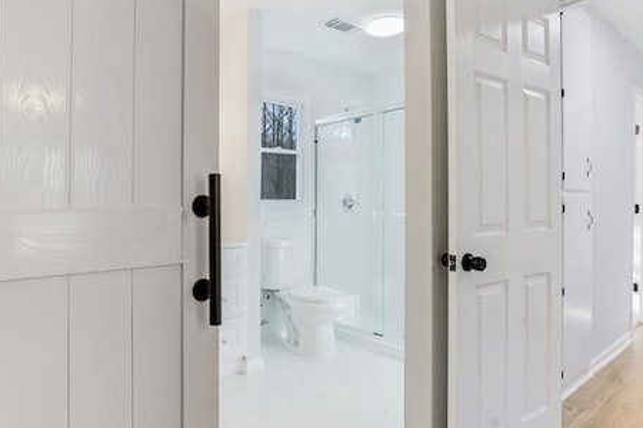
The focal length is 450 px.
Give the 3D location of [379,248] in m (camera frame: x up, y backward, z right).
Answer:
(-0.27, -3.73, 0.46)

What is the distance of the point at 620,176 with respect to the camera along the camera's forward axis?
3599 mm

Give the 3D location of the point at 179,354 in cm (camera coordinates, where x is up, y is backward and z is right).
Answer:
(-34, -108, -34)

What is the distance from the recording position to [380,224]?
3.72m

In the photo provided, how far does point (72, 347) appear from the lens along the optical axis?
36.6 inches

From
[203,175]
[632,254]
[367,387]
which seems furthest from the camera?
[632,254]

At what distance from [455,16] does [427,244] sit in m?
0.84

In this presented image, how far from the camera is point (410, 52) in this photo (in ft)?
6.05

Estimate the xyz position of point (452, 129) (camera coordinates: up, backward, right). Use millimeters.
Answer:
(302, -1643, 462)

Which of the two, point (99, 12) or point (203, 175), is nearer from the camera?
point (99, 12)

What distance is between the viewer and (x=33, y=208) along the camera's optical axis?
0.87 m

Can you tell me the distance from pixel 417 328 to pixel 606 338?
2307mm

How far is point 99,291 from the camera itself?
96 centimetres

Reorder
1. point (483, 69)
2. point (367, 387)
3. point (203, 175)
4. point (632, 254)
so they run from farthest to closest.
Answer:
point (632, 254)
point (367, 387)
point (483, 69)
point (203, 175)

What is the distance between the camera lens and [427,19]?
1.79 metres

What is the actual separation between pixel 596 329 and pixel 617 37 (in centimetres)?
217

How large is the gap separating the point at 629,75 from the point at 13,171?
14.4 feet

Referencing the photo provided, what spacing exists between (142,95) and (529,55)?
169 centimetres

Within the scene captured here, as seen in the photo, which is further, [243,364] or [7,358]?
[243,364]

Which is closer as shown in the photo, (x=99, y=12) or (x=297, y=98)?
(x=99, y=12)

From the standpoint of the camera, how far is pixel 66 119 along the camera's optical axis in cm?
91

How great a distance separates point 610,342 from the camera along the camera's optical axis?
349 cm

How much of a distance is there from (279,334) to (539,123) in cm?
260
